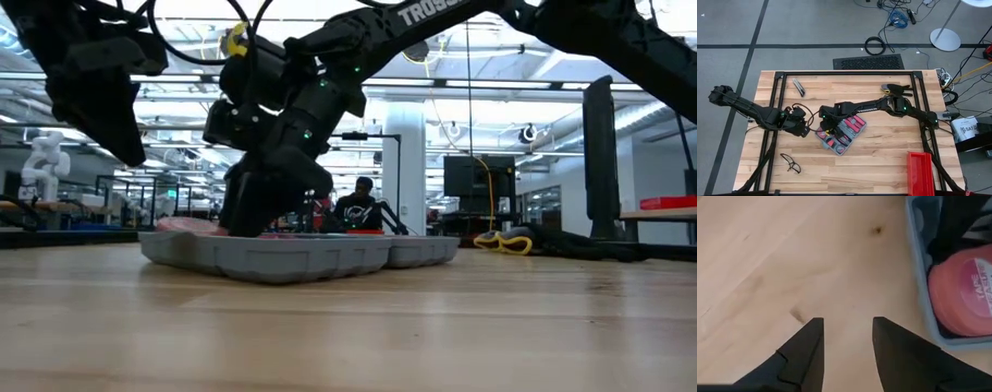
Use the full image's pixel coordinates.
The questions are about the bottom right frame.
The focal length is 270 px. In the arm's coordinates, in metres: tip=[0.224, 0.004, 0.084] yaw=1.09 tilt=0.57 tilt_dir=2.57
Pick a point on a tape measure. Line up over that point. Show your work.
Tape measure: at (973, 294)
Where the gripper would land: (828, 338)
Offset right in the image: about 0.096 m
Offset up in the image: about 0.028 m
Image right, in the arm's axes = (cos(yaw), sin(yaw)) = (cos(1.09), sin(1.09)) = (0.462, 0.887)
Image up, in the arm's axes = (-sin(yaw), cos(yaw)) = (-0.887, 0.462)
Move = offset right * image right + offset up * image up = 0.096 * (0.462, 0.887) + 0.028 * (-0.887, 0.462) = (0.020, 0.098) m
New position = tip + move = (0.224, 0.004) + (0.020, 0.098) = (0.244, 0.102) m
Distance to move = sqrt(0.020^2 + 0.098^2) = 0.100 m
Lined up to begin with (within 0.02 m)? 0.100 >= 0.02, so no
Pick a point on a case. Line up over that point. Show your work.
Case: at (919, 240)
Where the gripper would land: (828, 338)
Offset right in the image: about 0.070 m
Offset up in the image: about 0.074 m
Image right, in the arm's axes = (cos(yaw), sin(yaw)) = (cos(1.09), sin(1.09)) = (0.462, 0.887)
Image up, in the arm's axes = (-sin(yaw), cos(yaw)) = (-0.887, 0.462)
Move = offset right * image right + offset up * image up = 0.070 * (0.462, 0.887) + 0.074 * (-0.887, 0.462) = (-0.033, 0.096) m
New position = tip + move = (0.224, 0.004) + (-0.033, 0.096) = (0.191, 0.100) m
Distance to move = sqrt((-0.033)^2 + 0.096^2) = 0.102 m
Lined up to begin with (within 0.02 m)? 0.102 >= 0.02, so no
